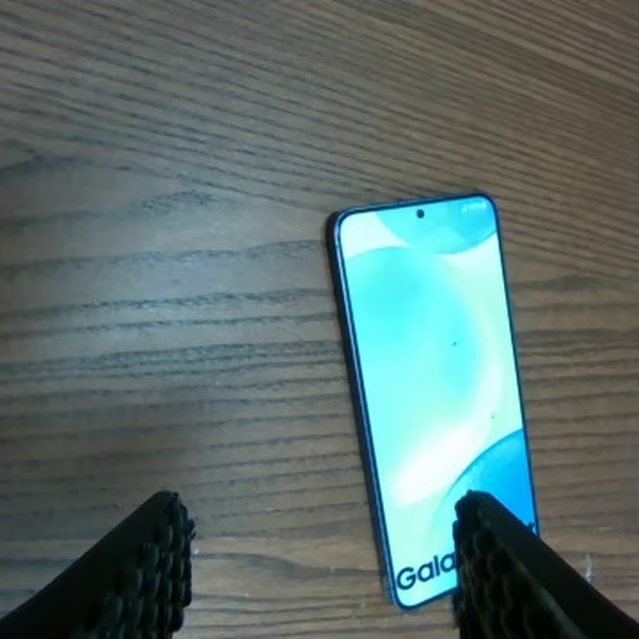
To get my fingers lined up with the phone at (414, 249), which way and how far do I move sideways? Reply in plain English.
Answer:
Just about 1.7in to the right.
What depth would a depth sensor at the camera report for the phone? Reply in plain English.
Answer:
The depth is 8.8in.
